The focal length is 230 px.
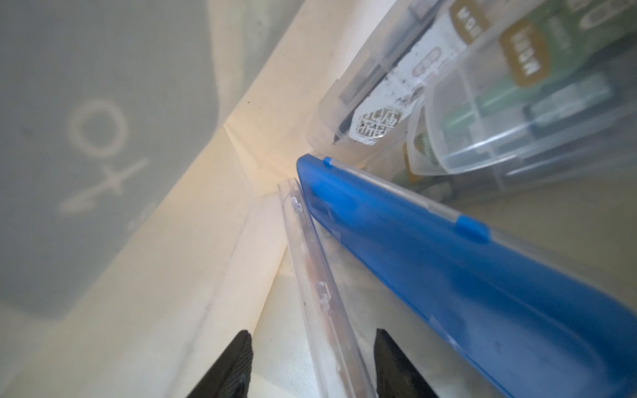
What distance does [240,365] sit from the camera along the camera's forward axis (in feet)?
0.24

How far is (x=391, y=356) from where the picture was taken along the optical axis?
0.07 metres

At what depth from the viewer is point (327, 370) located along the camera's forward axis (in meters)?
0.09

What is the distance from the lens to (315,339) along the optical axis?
0.10 metres

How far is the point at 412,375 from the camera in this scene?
0.07m

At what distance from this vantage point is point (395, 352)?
7.6 centimetres

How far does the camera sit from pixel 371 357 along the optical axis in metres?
0.15
